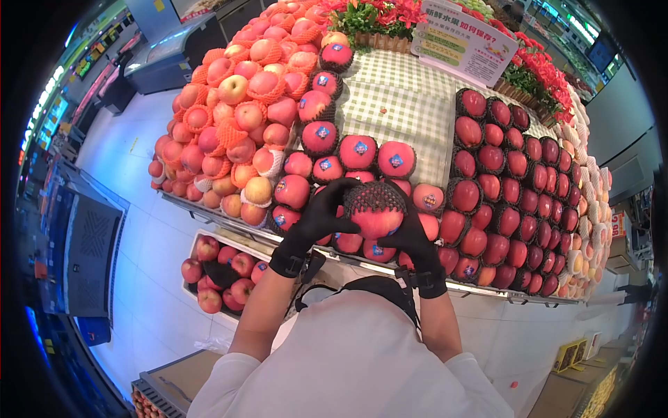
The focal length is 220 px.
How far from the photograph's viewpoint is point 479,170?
0.549m

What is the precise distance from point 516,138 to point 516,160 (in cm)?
8.6

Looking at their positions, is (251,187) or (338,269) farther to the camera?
(338,269)

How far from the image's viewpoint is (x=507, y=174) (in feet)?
1.722

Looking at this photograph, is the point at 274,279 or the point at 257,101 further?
the point at 257,101

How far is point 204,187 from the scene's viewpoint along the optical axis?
614mm

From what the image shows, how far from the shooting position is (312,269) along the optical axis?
1.426 feet

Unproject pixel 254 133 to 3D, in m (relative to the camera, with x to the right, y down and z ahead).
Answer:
(-0.260, -0.252, 0.561)

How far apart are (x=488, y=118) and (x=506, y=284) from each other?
558 millimetres

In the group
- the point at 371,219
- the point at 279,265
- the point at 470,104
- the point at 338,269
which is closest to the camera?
the point at 371,219

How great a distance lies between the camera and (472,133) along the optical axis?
513 mm

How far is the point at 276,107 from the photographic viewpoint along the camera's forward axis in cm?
52.6

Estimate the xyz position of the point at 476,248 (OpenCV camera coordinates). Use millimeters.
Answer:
(393, 87, 540)

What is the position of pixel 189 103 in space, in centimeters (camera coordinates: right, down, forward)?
(-48.4, -36.5, 47.7)

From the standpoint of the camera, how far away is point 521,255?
0.520 metres

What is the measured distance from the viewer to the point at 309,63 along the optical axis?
0.521 m

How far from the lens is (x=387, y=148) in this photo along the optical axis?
0.527m

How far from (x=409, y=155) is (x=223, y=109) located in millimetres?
551

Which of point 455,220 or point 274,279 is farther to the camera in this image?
point 455,220

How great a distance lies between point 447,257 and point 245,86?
0.764 metres

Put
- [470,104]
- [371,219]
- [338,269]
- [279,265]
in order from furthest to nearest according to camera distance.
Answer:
[338,269]
[470,104]
[279,265]
[371,219]

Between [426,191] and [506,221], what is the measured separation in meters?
0.293

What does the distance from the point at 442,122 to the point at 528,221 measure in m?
0.449
